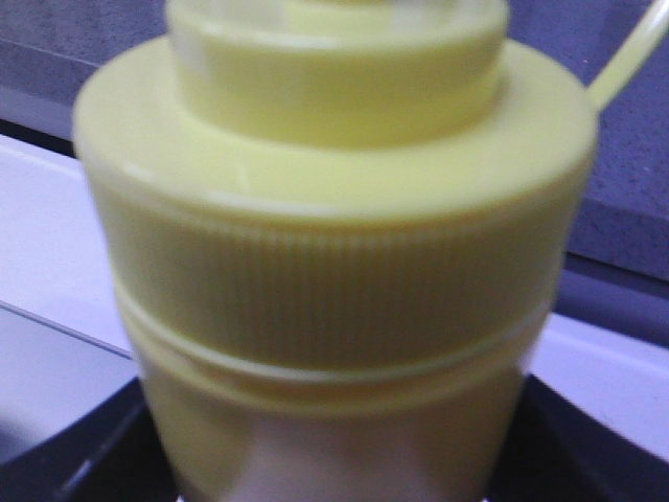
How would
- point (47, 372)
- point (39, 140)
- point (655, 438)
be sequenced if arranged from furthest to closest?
1. point (39, 140)
2. point (655, 438)
3. point (47, 372)

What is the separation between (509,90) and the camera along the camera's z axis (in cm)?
7.3

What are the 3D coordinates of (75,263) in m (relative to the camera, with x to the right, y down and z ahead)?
(-0.174, 0.016, 0.352)

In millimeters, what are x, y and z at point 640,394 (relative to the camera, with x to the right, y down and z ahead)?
(179, 90, 301)

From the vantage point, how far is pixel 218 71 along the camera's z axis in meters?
0.052

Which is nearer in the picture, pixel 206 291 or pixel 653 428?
pixel 206 291

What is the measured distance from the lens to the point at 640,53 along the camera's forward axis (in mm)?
108

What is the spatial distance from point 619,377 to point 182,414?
313mm

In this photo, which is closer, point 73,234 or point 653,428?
point 653,428

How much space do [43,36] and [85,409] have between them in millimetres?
310

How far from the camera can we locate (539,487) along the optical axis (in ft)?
0.213

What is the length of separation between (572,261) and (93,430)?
1.061ft

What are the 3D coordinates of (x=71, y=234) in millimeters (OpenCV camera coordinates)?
(-187, -3, 373)

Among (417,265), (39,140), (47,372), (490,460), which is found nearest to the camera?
(417,265)

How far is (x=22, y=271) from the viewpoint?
343 mm

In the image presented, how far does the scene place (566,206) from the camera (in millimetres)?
71

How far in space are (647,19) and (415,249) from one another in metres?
0.100

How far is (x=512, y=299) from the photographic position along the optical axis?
0.066 m

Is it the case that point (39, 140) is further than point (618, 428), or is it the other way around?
point (39, 140)

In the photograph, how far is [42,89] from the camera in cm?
40.5

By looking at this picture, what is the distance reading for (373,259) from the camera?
47mm

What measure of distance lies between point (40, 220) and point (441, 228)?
15.86 inches

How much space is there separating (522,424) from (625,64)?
0.080 m
